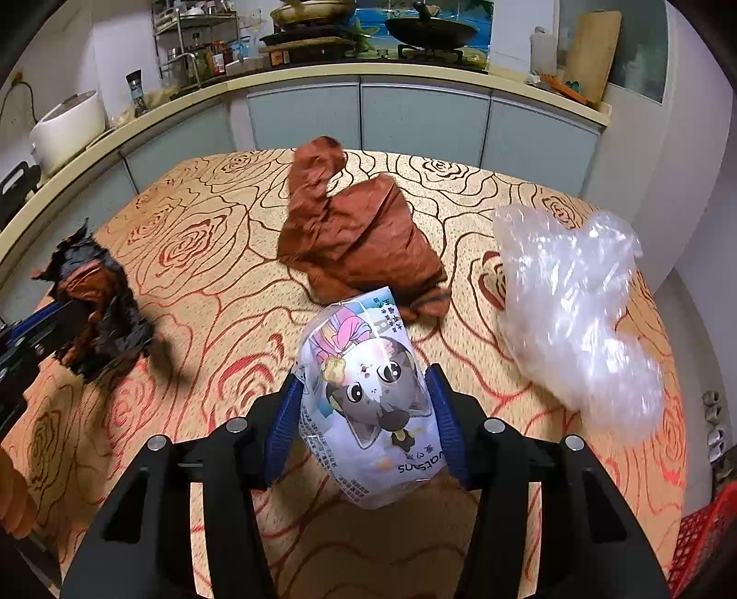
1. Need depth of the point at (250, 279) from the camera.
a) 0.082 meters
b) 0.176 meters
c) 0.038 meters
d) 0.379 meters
b
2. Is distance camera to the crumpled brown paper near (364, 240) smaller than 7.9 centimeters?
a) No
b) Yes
a
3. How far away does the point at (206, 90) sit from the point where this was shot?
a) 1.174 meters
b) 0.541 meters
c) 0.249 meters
b
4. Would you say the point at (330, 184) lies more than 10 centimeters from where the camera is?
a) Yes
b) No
a
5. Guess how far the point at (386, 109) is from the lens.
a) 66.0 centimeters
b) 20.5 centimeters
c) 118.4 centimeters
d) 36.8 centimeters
a
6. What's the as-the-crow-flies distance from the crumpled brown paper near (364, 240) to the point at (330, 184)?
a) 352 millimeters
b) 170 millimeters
b
